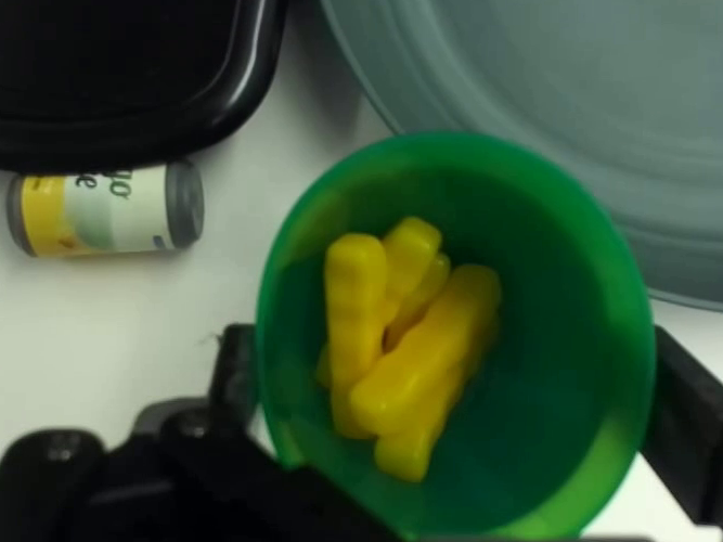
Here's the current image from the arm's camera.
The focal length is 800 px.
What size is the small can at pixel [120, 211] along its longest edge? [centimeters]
Estimated 5.6 cm.
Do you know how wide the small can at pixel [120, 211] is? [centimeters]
2.3 cm
